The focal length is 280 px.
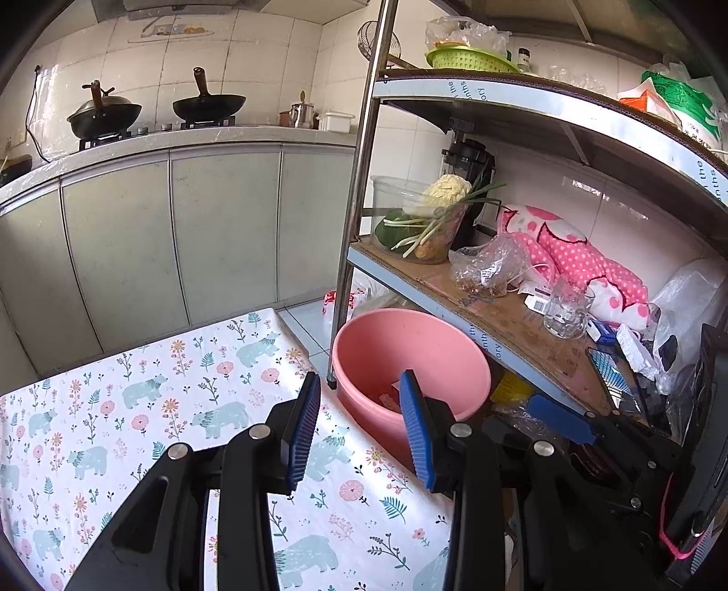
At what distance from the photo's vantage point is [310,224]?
3.571 ft

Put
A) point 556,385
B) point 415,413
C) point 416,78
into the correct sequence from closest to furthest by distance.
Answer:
point 415,413 → point 556,385 → point 416,78

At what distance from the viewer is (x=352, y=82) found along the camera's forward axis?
3.240 feet

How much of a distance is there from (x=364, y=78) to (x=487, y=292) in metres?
1.116

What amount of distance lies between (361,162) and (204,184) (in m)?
0.546

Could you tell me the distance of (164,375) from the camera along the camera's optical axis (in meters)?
0.279

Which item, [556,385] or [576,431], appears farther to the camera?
[556,385]

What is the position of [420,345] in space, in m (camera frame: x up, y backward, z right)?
(-0.064, -0.484, 0.103)

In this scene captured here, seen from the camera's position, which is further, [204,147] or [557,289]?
[204,147]

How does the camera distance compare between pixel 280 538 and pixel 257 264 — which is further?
pixel 257 264

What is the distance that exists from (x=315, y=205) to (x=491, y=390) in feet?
2.990

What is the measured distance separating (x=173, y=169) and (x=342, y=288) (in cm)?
65.6

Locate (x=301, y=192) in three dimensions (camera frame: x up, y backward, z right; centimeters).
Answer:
(44.6, -98.9, -23.0)

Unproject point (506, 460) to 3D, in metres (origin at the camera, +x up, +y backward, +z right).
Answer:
(-0.045, -0.066, 0.043)

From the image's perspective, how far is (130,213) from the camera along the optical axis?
0.610 meters

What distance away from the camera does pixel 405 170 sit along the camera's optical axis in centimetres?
94.1

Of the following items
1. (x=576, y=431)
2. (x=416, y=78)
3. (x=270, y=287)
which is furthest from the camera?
(x=270, y=287)

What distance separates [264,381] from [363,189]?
0.468 metres

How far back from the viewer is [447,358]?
0.459m

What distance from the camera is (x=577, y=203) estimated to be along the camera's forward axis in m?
0.525

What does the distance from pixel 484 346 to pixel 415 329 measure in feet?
0.407

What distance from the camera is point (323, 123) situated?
3.076 ft

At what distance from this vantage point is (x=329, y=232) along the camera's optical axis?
46.00 inches
